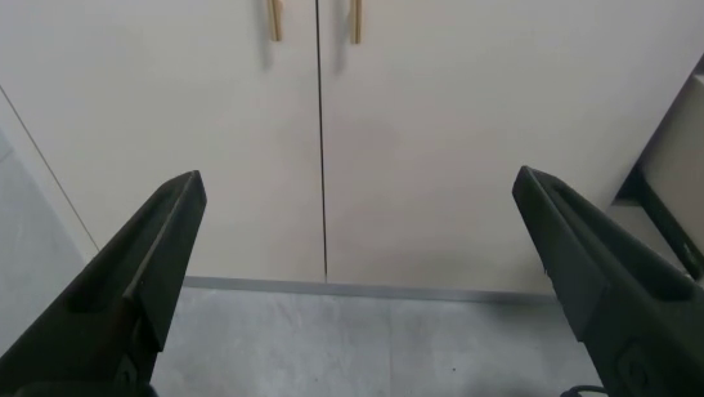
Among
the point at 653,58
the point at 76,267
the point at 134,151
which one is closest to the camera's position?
the point at 653,58

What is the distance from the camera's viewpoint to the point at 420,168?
21.74 inches

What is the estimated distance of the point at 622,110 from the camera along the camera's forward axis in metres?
0.489

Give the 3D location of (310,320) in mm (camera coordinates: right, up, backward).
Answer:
(-80, -232, -794)

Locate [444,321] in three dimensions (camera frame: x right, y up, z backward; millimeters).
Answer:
(174, -233, -801)

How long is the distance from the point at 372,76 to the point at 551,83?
0.641 feet

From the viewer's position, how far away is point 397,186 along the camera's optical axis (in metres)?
0.574

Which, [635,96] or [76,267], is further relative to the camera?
[76,267]

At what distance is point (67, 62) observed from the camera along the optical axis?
459mm

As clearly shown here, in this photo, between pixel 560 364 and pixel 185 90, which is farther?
pixel 560 364

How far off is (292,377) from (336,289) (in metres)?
0.186

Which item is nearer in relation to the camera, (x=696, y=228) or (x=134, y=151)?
(x=696, y=228)

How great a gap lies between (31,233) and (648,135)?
0.834 m

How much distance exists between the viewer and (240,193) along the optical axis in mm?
591

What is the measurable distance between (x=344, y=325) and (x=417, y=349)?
0.140 m

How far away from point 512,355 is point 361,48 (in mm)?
605

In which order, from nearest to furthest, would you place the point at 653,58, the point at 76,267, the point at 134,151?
the point at 653,58 → the point at 134,151 → the point at 76,267

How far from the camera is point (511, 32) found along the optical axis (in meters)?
0.430

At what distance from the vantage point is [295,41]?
1.442 feet

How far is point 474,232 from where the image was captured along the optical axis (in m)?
0.633

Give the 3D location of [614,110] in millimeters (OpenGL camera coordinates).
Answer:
(298, 100, -489)

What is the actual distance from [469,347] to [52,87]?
75.5 centimetres

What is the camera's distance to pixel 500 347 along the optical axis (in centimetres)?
76.6
